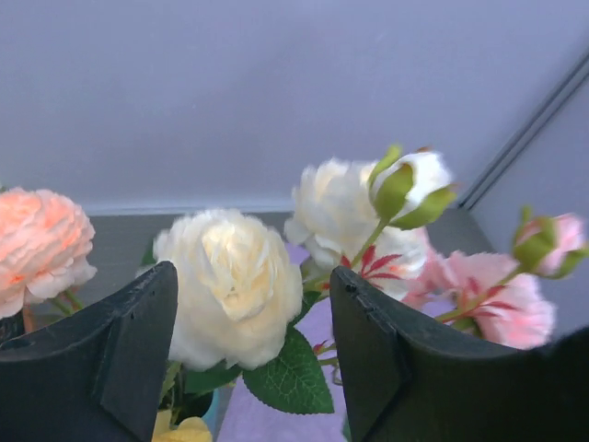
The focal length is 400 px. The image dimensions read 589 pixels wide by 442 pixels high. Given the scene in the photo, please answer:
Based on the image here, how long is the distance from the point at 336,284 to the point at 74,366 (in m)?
0.087

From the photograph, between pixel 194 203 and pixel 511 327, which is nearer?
pixel 511 327

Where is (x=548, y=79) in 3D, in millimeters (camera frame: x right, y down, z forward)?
(485, -272, 807)

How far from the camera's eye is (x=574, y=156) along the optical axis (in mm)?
814

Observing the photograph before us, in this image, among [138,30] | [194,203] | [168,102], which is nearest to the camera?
[138,30]

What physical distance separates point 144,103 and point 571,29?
0.738 metres

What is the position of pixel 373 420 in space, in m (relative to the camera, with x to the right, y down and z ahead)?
(0.018, 0.046, 0.093)

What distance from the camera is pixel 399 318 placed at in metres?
0.092

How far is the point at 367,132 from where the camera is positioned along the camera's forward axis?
786 millimetres

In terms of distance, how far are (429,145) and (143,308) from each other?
2.780 feet

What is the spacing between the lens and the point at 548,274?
0.193m

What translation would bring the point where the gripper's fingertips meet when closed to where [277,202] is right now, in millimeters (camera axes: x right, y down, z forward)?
(-23, -60, 721)

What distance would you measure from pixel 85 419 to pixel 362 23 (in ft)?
2.153

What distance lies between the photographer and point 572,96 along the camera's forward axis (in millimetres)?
815

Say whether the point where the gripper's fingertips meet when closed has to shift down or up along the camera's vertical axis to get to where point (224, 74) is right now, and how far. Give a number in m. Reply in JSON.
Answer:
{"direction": "up", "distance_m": 0.248}

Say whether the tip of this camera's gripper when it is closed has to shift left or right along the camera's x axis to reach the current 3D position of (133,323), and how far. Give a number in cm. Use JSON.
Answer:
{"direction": "left", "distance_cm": 2.3}

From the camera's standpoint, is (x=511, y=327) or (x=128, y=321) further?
(x=511, y=327)

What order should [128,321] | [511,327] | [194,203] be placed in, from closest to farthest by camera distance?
[128,321], [511,327], [194,203]

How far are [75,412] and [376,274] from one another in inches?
6.50

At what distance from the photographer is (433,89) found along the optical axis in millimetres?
751

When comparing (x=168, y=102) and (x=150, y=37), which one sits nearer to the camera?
(x=150, y=37)

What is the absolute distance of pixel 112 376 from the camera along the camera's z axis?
0.079 meters

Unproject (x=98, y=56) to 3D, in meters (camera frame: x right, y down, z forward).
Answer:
(-0.277, -0.233, 0.538)

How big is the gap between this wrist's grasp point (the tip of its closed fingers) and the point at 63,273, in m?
0.128

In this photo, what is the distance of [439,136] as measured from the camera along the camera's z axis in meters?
0.849

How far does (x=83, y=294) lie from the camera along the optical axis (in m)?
0.621

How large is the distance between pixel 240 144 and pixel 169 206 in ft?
0.657
